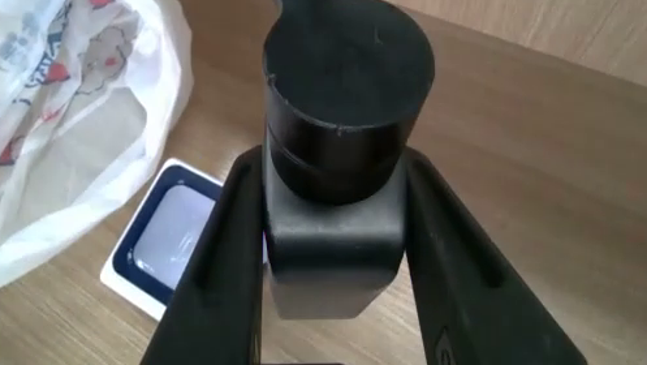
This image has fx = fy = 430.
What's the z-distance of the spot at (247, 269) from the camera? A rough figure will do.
Close to 9 centimeters.

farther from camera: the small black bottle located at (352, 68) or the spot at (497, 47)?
The spot at (497, 47), it's more distant.

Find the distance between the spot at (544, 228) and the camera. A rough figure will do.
The depth is 34 centimeters.

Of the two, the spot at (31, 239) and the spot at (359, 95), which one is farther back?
The spot at (31, 239) lies farther out.

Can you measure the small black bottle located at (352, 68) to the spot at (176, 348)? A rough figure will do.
It comes to 6 centimeters.

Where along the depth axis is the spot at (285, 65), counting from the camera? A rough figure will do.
The depth is 8 centimeters.

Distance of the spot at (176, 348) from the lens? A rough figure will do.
Close to 7 centimeters.

